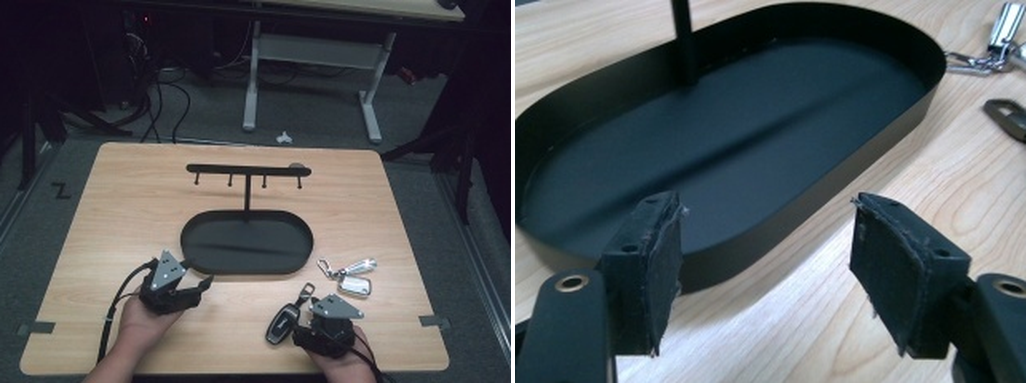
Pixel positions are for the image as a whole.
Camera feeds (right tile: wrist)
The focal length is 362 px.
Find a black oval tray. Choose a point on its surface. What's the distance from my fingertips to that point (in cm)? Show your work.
Where the fingertips would meet: at (763, 223), depth ≈ 11.4 cm
Black oval tray: at (729, 125), depth ≈ 23.1 cm
Ahead = object depth − fingertip depth = 23.1 − 11.4 = 11.7 cm
Right of the fingertips ≈ -1.1 cm
Down from the fingertips ≈ -5.5 cm
Distance = √(ahead² + right² + down²) = √(11.7² + (-1.1)² + (-5.5)²) = 13.0 cm
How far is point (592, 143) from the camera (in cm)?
21.8
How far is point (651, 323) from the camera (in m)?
0.07
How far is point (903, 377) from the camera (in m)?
0.13
